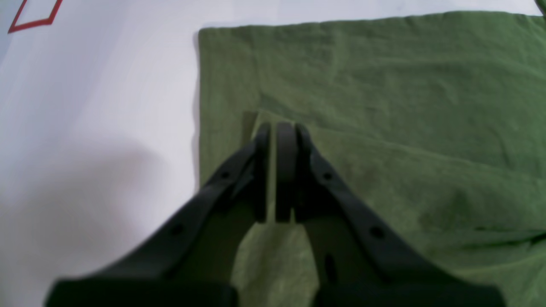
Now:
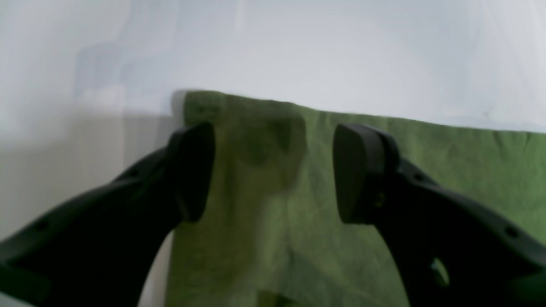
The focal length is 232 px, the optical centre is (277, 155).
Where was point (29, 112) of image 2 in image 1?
[136, 58]
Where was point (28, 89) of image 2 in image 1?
[134, 49]
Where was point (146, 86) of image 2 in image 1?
[183, 38]
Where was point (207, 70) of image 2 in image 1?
[211, 25]
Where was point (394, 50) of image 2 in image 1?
out of view
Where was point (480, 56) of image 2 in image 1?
out of view
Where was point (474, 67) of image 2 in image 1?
out of view
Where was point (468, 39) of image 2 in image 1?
out of view
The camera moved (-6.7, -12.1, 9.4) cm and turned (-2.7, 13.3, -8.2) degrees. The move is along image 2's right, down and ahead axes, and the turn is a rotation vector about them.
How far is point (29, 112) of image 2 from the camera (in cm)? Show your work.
Match in image 1: (136, 58)
Lens distortion: too large to triangulate
Depth by eye ≈ 11.2 cm
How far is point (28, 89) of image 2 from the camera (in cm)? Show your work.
Match in image 1: (134, 49)
Lens distortion: too large to triangulate
Depth by eye ≈ 11.3 cm
